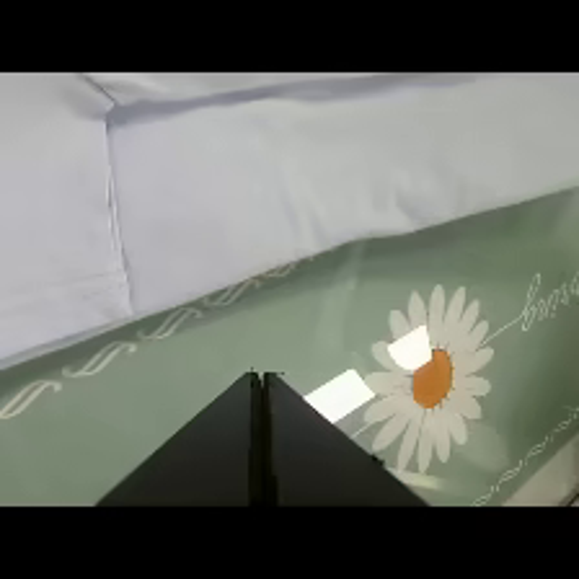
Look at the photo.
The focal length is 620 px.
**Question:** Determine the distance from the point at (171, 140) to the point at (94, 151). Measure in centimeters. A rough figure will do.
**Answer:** Around 4cm.

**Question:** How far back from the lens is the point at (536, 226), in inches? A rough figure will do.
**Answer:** I'd estimate 18in.

